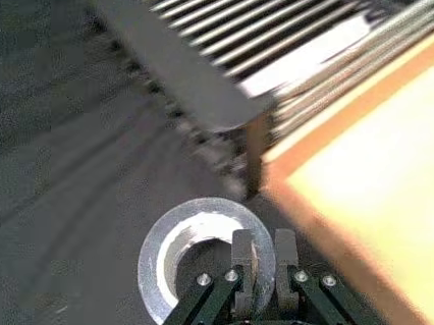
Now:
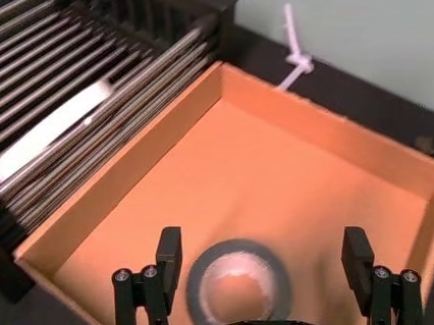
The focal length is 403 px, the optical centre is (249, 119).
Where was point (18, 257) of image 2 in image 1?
[271, 159]
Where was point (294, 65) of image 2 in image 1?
out of view
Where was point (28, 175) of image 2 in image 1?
[298, 87]
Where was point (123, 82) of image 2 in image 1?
[341, 28]
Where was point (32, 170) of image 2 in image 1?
[302, 84]
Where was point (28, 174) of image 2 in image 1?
[299, 86]
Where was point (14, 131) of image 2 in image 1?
[241, 53]
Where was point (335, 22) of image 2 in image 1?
out of view
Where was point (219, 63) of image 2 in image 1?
out of view
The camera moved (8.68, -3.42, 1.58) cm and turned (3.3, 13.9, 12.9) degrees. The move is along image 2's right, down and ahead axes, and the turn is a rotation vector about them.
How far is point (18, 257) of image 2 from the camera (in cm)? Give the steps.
In image 1: (271, 159)
Lens distortion: small
With the camera's turn undone = (271, 159) rotated by (-3.3, -13.9, -12.9) degrees = (184, 188)
Disparity in x = 184 - 18 = 166 px
Pixels from centre = 184 - 249 = -65 px
Depth = (focal length * move right - pixels from centre * move ahead) / disparity = (403 * 8.68 - (-65) * 1.58) / 166 = (3498.04 - (-102.7)) / 166 = 3600.74 / 166 = 21.7 cm
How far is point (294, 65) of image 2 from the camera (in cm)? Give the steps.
In image 1: out of view, so can't triangulate
Depth by eye ≈ 39.2 cm
